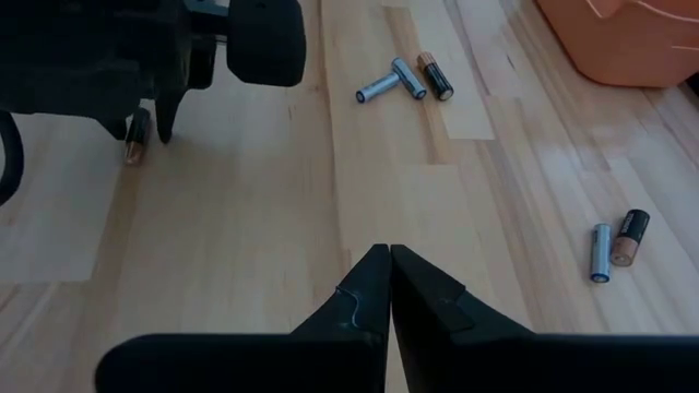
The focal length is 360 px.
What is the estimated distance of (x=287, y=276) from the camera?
20.6 cm

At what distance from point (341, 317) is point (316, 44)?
300mm

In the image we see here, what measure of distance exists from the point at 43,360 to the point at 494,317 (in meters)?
0.210

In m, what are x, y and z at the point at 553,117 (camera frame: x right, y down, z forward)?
(0.178, -0.073, 0.313)

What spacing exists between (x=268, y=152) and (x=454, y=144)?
143 mm

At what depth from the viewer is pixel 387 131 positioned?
0.901 ft

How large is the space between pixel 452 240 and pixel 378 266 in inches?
6.26

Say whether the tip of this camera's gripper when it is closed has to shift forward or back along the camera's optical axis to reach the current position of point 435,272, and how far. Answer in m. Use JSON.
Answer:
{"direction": "back", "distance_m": 0.025}

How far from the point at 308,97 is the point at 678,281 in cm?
29.7

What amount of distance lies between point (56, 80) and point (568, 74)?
1.308 feet

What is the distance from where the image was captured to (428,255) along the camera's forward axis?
22.6 centimetres

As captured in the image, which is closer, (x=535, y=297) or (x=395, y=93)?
(x=535, y=297)

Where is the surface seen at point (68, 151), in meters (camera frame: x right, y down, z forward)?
(-0.182, -0.031, 0.226)

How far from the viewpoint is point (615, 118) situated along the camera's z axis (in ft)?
1.068

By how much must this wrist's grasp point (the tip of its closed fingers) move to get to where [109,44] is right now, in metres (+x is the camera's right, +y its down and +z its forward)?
(-0.093, -0.071, 0.010)

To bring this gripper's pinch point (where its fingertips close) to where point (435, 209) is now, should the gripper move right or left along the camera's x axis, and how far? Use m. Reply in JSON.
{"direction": "right", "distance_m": 0.046}

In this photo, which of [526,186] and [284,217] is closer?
[284,217]

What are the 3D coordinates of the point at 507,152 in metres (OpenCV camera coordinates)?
(0.123, -0.038, 0.283)

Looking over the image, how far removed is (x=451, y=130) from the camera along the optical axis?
0.286m

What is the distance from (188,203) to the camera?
220 mm

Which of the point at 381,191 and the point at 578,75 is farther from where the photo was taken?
the point at 578,75

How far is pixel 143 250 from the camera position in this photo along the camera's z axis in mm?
201

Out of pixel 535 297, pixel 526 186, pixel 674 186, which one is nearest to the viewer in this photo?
pixel 535 297

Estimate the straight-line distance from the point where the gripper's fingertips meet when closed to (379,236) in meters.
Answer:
0.119

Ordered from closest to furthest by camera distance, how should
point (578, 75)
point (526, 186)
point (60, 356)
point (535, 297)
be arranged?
point (60, 356)
point (535, 297)
point (526, 186)
point (578, 75)

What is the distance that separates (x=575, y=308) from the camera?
223mm

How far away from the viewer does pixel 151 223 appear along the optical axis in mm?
210
